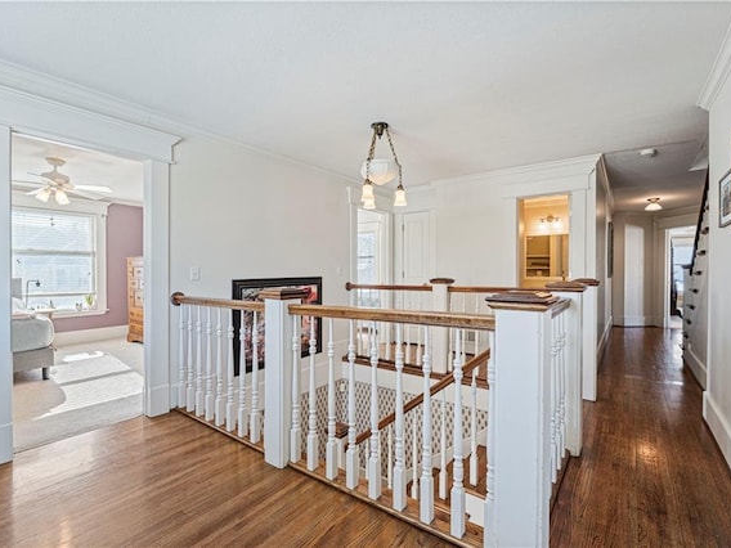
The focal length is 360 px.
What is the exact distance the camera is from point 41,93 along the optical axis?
236cm

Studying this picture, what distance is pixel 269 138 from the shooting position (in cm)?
339

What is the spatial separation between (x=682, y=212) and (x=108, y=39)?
904cm

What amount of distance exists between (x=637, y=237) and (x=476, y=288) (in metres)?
5.61

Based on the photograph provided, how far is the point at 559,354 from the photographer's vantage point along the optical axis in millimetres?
1678

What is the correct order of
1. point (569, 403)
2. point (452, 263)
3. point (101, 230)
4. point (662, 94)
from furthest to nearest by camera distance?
1. point (101, 230)
2. point (452, 263)
3. point (662, 94)
4. point (569, 403)

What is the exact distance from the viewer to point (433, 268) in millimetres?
5352

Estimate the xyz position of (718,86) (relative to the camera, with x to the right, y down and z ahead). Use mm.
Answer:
(2216, -1173, 2193)

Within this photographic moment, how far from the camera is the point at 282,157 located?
3893 mm

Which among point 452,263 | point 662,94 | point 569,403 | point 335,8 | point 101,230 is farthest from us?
point 101,230

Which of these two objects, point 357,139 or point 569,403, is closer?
point 569,403

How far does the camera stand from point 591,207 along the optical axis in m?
3.78

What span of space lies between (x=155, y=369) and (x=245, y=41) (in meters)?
2.39

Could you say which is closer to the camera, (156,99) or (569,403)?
(569,403)

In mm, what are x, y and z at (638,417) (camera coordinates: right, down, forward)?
(2036, 1067, 2621)

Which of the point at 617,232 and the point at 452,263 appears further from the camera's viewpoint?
the point at 617,232

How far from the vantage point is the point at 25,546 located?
150cm

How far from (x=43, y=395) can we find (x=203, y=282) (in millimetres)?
1912

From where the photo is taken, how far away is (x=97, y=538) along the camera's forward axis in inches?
60.1

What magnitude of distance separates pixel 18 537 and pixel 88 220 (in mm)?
5934

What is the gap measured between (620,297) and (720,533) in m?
7.01

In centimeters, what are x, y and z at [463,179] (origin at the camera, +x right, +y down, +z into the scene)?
(131, -125, 475)

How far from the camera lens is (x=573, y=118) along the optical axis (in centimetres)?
288
